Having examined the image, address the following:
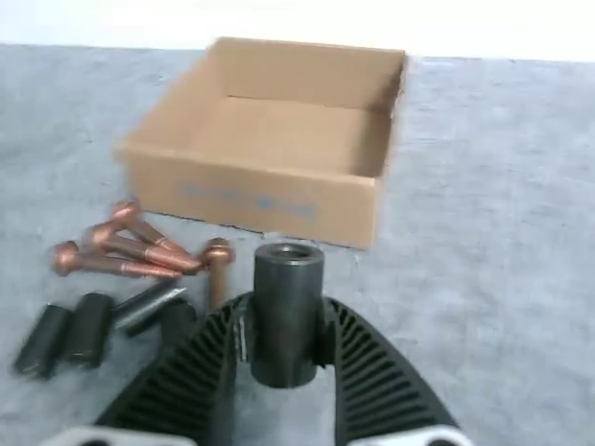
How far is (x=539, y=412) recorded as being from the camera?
184 mm

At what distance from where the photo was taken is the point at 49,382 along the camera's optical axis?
20.8 cm

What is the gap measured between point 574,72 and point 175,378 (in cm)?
42.6

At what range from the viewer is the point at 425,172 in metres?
0.296

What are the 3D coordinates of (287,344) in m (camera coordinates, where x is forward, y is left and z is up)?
(0.117, 0.003, -0.033)

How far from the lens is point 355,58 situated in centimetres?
32.1

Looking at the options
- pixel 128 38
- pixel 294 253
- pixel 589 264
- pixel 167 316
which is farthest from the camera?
pixel 128 38

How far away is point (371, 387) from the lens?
0.090 metres

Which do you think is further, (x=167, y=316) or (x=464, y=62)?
(x=464, y=62)

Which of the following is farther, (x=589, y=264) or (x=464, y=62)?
(x=464, y=62)

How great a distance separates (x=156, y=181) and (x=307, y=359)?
17.3 centimetres

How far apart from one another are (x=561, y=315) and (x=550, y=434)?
0.207ft

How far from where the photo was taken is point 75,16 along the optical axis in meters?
0.447

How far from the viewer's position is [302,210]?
240 millimetres

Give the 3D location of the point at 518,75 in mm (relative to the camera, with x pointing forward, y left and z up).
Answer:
(377, -194, 130)

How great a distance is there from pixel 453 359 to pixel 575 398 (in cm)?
5.3

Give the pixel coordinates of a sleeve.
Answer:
[286, 283]

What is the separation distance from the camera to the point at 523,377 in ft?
0.639
